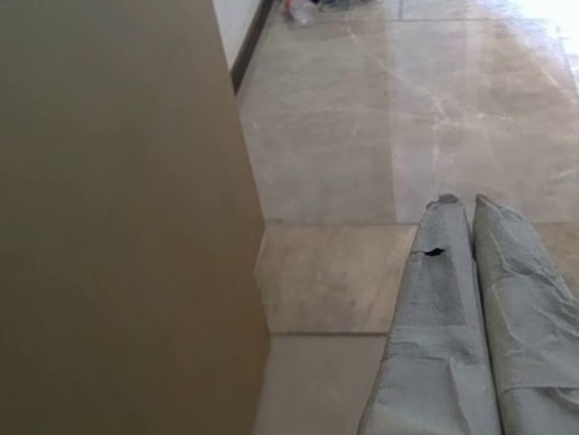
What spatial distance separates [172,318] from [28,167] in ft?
0.83

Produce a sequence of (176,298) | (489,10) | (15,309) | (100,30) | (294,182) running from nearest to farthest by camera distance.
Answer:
1. (15,309)
2. (100,30)
3. (176,298)
4. (294,182)
5. (489,10)

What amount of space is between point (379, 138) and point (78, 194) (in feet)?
3.12

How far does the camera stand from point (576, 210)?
44.47 inches

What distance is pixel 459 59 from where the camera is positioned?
160.2cm

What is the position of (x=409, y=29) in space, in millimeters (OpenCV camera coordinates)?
(316, -490, 1747)

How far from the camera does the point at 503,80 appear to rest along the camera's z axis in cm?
150.1

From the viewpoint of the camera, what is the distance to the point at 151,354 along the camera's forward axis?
60.8 centimetres

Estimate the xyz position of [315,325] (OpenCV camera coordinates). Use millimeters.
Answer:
(43, 164, 1021)

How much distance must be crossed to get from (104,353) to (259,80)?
1183 millimetres

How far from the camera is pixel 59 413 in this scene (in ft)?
1.52

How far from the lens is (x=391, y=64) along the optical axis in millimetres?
1621

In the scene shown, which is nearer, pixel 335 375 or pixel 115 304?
pixel 115 304

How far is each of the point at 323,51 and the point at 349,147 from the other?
1.409 ft

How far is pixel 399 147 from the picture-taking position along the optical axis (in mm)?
1351

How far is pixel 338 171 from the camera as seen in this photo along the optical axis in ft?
4.32

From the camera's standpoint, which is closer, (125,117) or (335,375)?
(125,117)

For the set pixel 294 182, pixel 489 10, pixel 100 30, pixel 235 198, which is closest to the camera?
pixel 100 30

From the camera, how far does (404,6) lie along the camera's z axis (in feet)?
6.10

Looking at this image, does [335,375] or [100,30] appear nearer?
[100,30]

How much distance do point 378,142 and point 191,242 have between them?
74.0 centimetres

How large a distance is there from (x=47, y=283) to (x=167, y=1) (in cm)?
32.1

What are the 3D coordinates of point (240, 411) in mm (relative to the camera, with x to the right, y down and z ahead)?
(-57, 242, 845)
